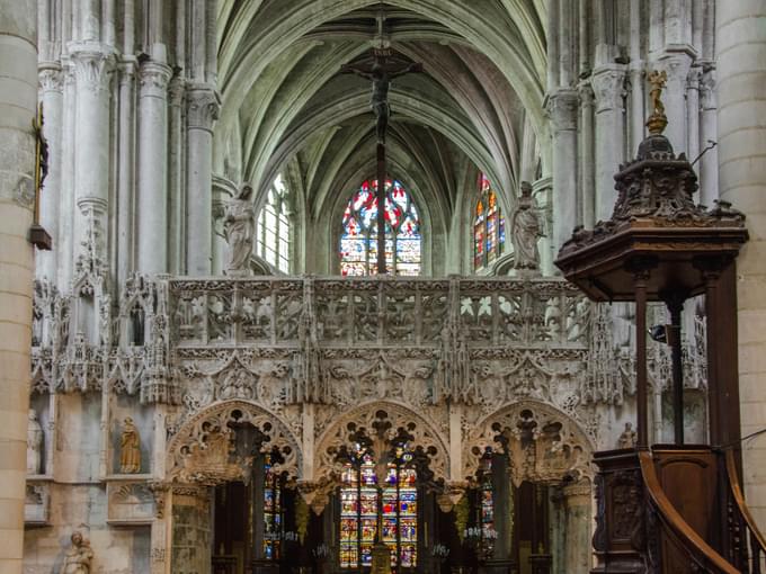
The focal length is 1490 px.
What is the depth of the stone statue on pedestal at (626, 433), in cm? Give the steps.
Opposite edges: (626, 422), (626, 449)
Real size ~ 37.6 cm
Size in pixels = 449 - 422 = 27 px
Depth = focal length * real size / size in pixels = 1490 * 37.6 / 27 = 2075.0 cm
